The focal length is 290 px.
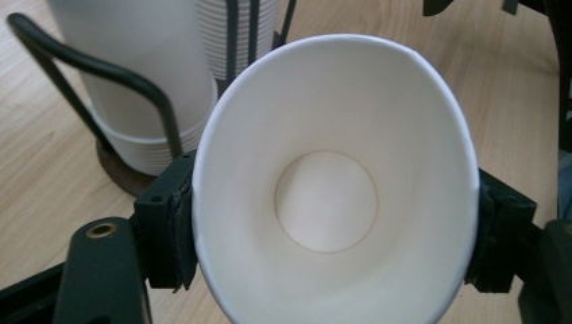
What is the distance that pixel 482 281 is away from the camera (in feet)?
0.229

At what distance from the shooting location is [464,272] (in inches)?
2.64

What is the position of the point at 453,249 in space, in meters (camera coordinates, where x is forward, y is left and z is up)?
(0.070, -0.040, -0.021)

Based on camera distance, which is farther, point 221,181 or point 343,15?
point 343,15

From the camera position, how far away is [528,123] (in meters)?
0.319

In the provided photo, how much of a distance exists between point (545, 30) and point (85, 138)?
580 mm

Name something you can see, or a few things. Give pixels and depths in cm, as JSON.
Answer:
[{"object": "white paper cup", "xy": [331, 182], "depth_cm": 12.9}]

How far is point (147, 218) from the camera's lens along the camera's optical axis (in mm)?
66

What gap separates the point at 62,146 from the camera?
8.67 inches

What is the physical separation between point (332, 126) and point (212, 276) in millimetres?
66

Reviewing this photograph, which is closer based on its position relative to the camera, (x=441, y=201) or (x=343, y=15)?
(x=441, y=201)

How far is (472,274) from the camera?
0.229 feet

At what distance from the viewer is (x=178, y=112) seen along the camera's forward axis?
6.29 inches

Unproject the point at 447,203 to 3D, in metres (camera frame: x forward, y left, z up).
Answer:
(0.076, -0.042, -0.011)

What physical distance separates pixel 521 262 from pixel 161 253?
0.083m

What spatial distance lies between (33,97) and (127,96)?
160mm

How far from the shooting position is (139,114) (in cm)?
15.0

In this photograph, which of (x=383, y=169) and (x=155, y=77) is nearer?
(x=383, y=169)
